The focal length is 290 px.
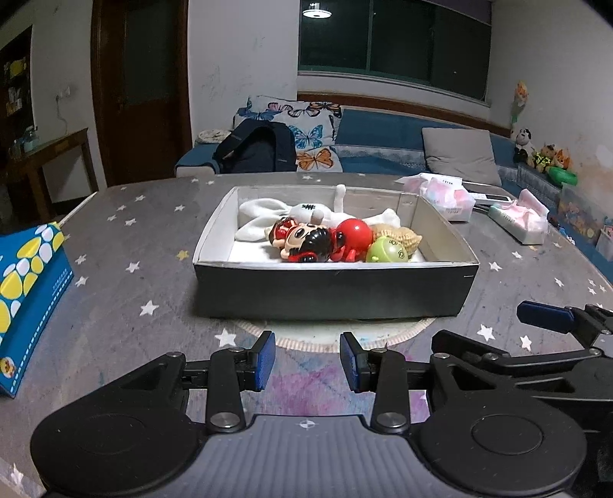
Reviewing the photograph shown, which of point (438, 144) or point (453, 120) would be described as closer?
point (438, 144)

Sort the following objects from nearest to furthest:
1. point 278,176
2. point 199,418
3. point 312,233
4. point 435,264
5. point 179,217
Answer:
point 199,418, point 435,264, point 312,233, point 179,217, point 278,176

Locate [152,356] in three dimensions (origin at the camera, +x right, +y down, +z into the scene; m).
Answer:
(-0.152, 0.085, 0.239)

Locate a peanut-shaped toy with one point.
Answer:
(402,236)

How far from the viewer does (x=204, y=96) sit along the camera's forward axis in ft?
5.51

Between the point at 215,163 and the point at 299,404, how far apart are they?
125.7cm

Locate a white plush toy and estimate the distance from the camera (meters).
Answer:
[276, 217], 0.387 meters

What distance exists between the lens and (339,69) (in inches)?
84.78

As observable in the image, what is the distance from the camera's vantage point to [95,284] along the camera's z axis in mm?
315

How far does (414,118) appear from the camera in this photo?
1.78m

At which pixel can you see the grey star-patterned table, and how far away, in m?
[127, 245], 0.391 m

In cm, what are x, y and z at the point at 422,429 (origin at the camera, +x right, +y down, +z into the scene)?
(2.6, 3.7, 5.4)

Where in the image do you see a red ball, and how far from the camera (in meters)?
(354,232), 0.349 meters

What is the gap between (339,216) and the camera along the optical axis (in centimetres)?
39.0

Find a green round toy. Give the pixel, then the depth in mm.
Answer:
[387, 251], 304 mm

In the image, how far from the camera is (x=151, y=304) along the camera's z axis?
0.965ft

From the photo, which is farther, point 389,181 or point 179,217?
point 389,181

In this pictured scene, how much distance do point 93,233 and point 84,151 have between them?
2.19 meters

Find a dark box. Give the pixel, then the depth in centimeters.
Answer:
[333,291], 26.1 centimeters

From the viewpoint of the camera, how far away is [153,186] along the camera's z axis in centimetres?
59.7

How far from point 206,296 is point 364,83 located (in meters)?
2.54

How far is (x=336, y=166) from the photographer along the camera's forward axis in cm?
159.3

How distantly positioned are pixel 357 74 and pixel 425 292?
2.56 m
